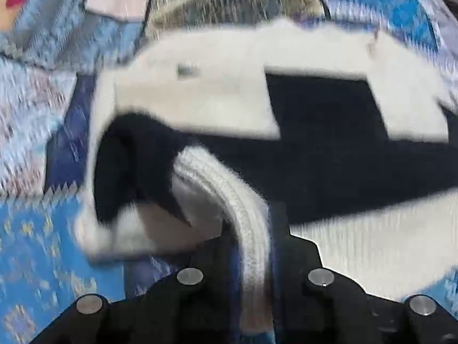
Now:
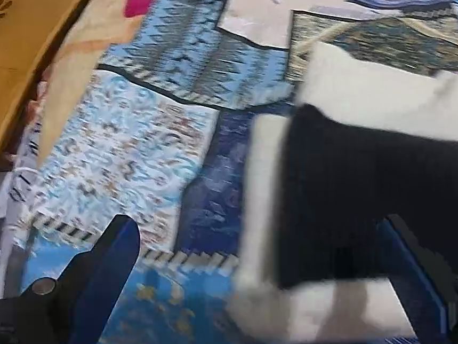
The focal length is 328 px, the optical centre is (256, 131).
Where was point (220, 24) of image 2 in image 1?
[85, 4]
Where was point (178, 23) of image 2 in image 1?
[49, 8]
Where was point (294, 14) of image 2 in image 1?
out of view
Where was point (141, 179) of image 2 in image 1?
[18, 137]
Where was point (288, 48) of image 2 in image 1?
[144, 18]
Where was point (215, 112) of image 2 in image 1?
[75, 77]
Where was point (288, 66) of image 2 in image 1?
[142, 33]
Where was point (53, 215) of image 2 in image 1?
out of view
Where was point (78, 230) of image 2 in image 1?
out of view
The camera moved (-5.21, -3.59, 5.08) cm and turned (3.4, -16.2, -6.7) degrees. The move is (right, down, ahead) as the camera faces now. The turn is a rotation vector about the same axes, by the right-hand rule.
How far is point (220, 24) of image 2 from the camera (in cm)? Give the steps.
Same point in image 1: (85, 4)
Lens distortion: too large to triangulate
Depth by eye ≈ 37.9 cm
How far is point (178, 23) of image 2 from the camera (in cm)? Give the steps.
Same point in image 1: (49, 8)
Lens distortion: too large to triangulate
Depth by eye ≈ 36.3 cm
